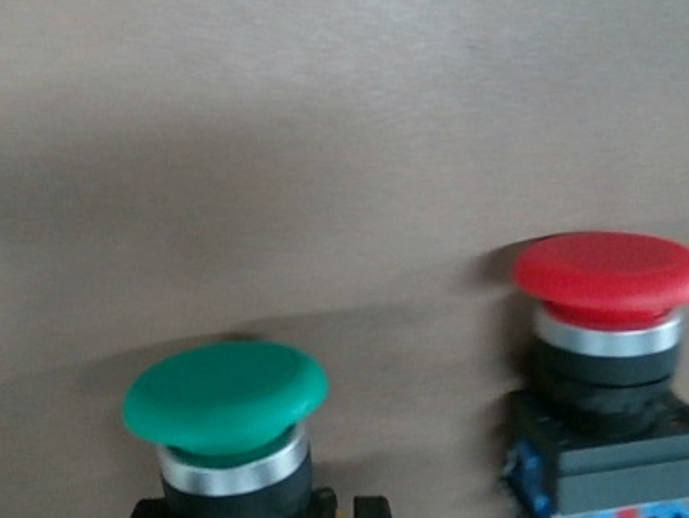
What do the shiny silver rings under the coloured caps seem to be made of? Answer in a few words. Metal, or metal-look plastic
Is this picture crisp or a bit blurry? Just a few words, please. A bit blurry
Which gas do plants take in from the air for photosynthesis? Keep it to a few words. Carbon dioxide
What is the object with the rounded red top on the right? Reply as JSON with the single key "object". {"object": "red mushroom-head push button"}
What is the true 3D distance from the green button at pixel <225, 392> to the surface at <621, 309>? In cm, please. 7.5
